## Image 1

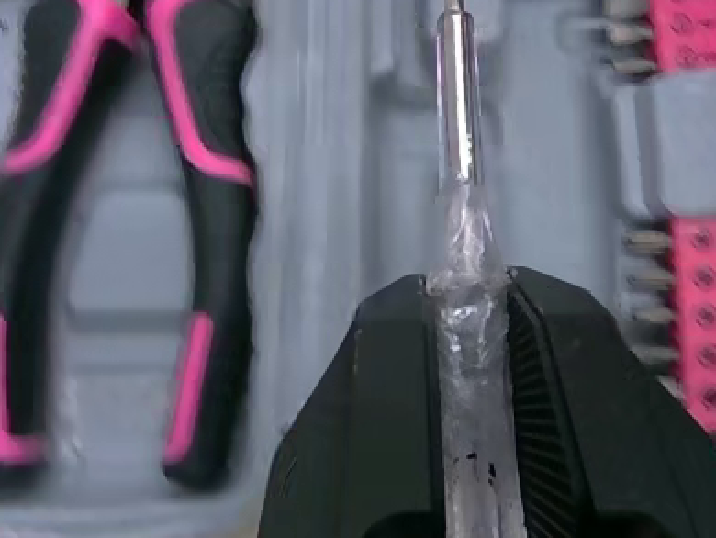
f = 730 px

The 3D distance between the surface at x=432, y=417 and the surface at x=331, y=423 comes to 10 millimeters.
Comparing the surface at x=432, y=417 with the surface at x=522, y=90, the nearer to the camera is the surface at x=432, y=417.
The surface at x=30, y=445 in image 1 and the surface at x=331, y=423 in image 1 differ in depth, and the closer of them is the surface at x=331, y=423 in image 1.
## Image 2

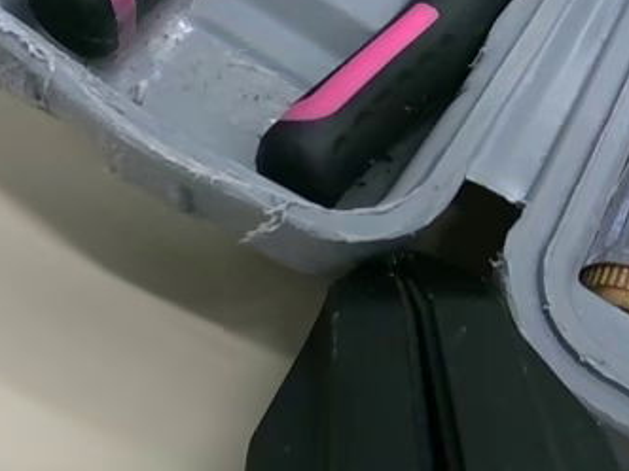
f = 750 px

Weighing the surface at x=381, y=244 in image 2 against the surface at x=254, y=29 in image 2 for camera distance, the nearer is the surface at x=381, y=244 in image 2.
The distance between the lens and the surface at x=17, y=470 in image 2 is 85 millimeters.
